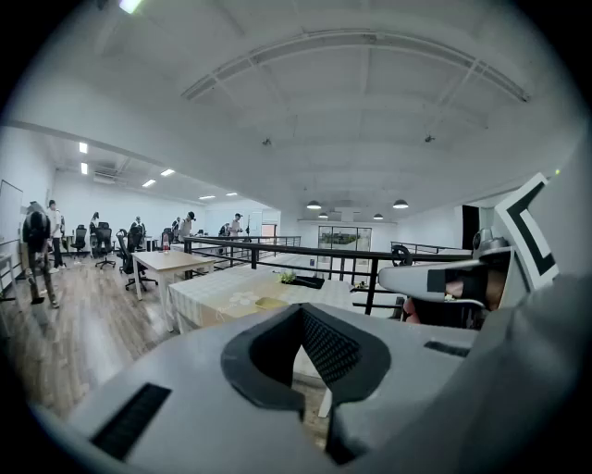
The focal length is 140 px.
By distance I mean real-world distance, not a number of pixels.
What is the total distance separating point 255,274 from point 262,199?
3.514 meters

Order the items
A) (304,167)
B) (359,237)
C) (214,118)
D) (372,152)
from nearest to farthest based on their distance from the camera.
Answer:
(214,118), (372,152), (304,167), (359,237)

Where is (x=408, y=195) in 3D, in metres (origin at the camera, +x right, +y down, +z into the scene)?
(5.035, -1.773, 5.263)

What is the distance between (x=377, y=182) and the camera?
4.807 metres

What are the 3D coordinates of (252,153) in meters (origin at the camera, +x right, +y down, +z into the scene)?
(-1.224, -2.206, 3.371)

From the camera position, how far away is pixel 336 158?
3.853 meters

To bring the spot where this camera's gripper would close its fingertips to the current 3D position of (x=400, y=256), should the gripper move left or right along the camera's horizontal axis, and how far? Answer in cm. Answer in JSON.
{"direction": "right", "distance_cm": 80.4}

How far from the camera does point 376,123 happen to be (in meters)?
2.366

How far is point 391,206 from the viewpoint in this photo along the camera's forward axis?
6106 mm

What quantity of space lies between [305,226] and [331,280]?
625.7cm

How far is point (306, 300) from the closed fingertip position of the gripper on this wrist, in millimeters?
804

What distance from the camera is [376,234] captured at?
260.29 inches

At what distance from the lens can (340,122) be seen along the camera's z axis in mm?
2539

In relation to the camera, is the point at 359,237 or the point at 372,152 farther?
the point at 359,237

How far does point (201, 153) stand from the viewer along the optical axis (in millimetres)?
2103

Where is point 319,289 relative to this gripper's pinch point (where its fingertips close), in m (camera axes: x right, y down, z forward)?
(0.161, 0.363, 0.909)

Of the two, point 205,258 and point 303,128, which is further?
point 303,128

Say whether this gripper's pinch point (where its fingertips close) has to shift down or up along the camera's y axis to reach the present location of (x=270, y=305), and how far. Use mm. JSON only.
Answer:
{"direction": "down", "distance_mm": 336}

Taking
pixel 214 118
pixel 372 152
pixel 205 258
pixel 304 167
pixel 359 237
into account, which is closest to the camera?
pixel 205 258

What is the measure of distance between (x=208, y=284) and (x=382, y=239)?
7527mm

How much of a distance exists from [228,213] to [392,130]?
20.670ft

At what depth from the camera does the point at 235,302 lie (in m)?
0.720

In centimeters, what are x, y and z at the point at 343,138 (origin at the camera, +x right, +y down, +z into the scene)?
(116.0, -242.5, 301.8)

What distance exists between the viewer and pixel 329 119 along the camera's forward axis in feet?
8.200

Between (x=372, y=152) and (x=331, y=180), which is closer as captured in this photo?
(x=372, y=152)

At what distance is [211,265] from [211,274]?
2.352 ft

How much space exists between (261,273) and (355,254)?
943 mm
